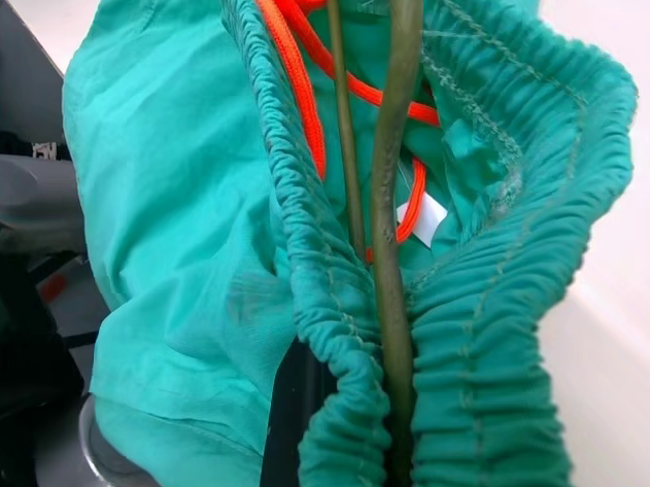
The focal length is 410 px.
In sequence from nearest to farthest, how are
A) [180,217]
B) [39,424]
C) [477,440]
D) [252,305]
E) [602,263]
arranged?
1. [477,440]
2. [252,305]
3. [180,217]
4. [602,263]
5. [39,424]

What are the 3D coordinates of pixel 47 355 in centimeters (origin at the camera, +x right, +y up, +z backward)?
(-20.4, -8.3, -29.3)

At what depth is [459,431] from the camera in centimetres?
6.0

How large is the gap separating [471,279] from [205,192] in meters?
0.108

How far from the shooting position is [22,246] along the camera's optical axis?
341 mm

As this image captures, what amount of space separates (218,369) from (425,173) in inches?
3.56

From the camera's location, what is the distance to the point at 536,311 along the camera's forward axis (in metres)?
0.065

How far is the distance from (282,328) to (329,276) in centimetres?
3.5

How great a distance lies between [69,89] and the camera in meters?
0.194

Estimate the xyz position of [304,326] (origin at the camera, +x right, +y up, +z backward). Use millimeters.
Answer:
(-3, -13, -65)

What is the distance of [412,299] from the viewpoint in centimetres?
7.0

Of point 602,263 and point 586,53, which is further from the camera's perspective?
point 602,263

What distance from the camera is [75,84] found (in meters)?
0.192

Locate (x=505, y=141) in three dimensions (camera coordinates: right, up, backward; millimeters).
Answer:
(40, 23, -91)

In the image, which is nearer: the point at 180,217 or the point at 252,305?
the point at 252,305

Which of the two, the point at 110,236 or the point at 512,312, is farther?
the point at 110,236

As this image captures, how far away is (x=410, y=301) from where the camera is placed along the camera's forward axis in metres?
0.069

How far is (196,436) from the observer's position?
11.4cm

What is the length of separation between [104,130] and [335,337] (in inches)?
5.97

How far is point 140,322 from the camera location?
0.422ft

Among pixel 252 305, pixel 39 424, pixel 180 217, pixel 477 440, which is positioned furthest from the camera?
pixel 39 424

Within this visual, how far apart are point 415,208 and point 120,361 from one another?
0.354 ft

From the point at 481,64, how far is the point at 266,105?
0.048m
